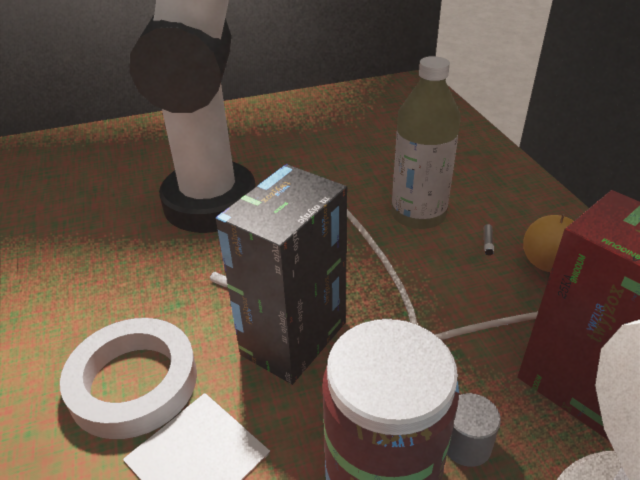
the tile near (198, 447) camera distance (centimeters) = 47
far object the battery near (488, 240) vs the spot at pixel (593, 244) = battery near (488, 240)
straight-line distance the jar near (388, 403) to the tile near (198, 447) (centimeters) = 20
range to the jar near (388, 403) (centimeters) = 34
